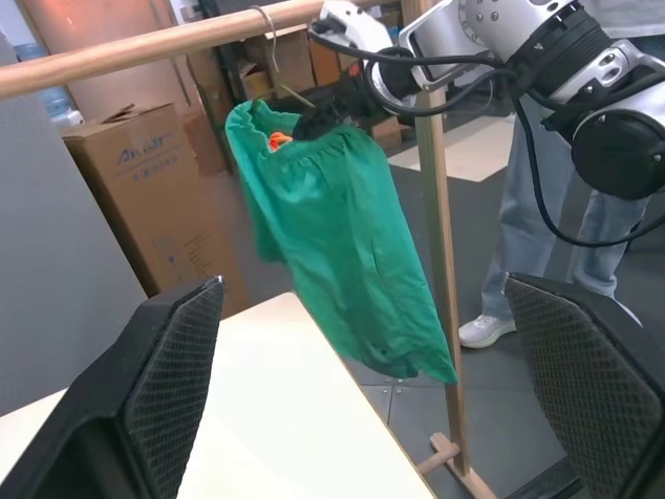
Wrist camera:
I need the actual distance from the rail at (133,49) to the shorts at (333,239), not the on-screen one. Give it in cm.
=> about 29.8 centimetres
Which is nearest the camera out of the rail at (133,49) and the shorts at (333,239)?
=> the rail
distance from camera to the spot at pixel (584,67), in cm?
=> about 28.3 centimetres
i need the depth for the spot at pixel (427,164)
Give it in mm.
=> about 537 millimetres
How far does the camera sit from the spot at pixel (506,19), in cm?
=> about 29.0 centimetres
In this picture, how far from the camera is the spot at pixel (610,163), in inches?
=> about 10.9 inches
